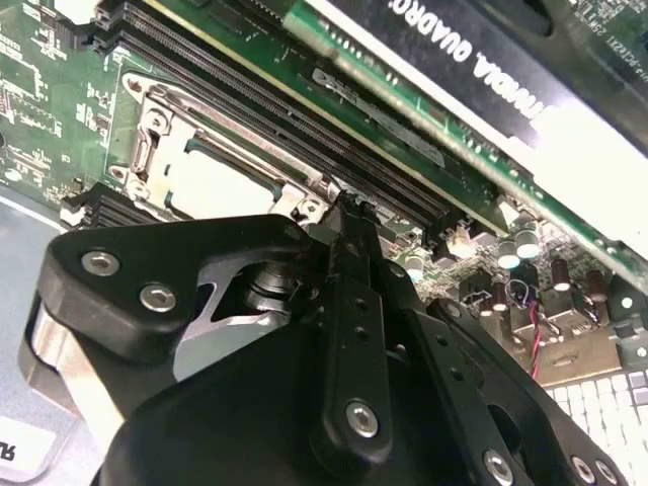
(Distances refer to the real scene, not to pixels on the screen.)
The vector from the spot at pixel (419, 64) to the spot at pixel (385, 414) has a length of 0.052 m.
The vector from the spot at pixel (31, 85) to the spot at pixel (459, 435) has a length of 0.194 m.
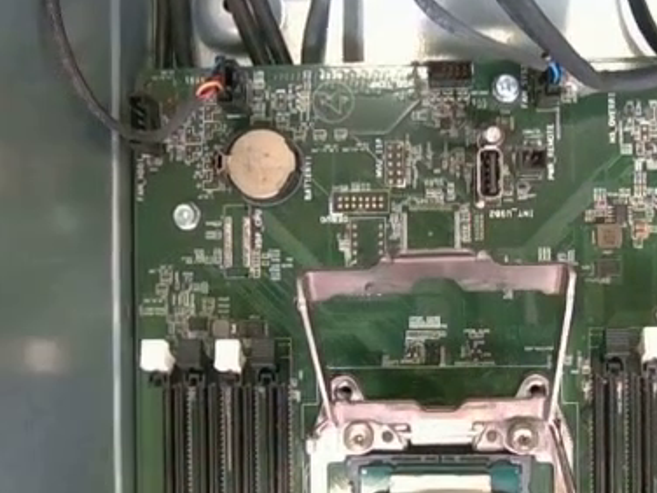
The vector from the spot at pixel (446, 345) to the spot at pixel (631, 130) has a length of 0.082 m.
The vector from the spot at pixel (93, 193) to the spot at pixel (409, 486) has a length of 0.119 m.
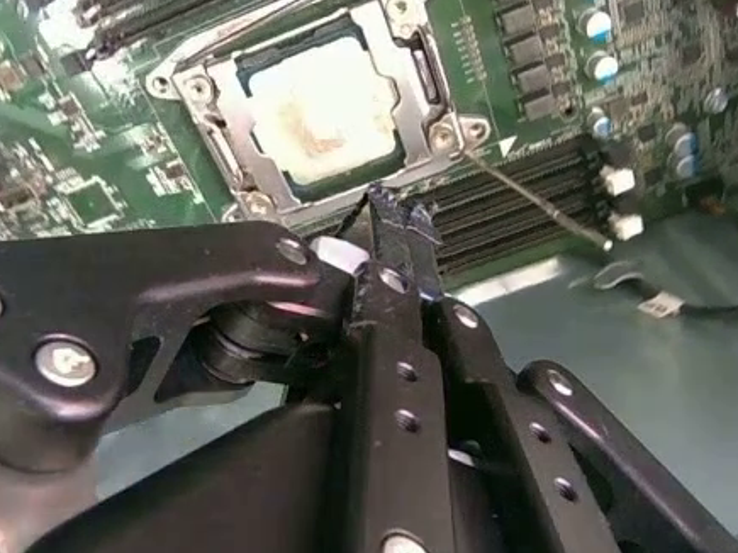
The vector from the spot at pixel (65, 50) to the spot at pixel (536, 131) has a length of 0.161 m.
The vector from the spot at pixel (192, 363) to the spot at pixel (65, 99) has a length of 0.153 m.
